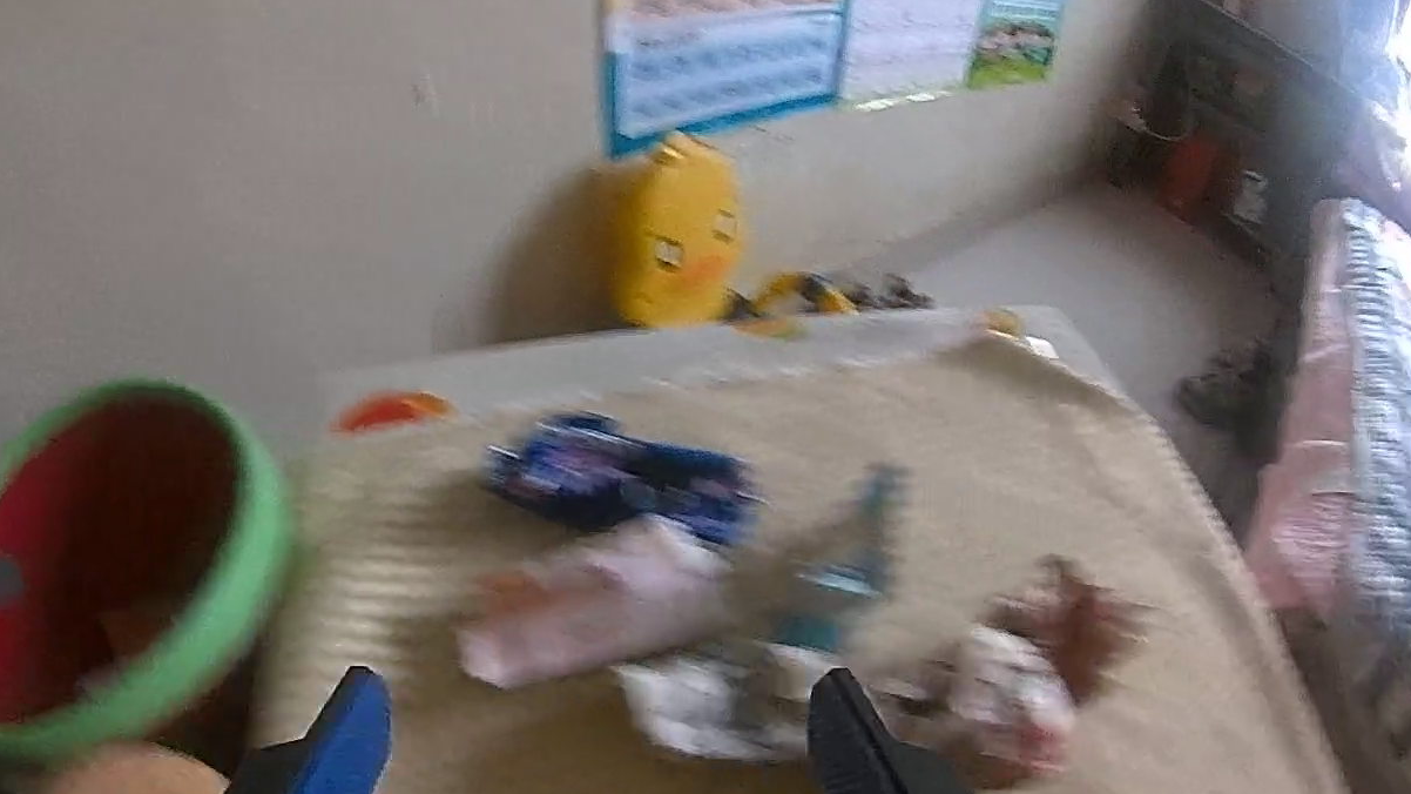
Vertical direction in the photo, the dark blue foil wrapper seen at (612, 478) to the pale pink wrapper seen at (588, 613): down.
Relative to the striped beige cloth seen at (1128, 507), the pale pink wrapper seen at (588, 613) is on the left in the image.
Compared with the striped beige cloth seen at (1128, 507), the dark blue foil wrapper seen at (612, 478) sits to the left in the photo.
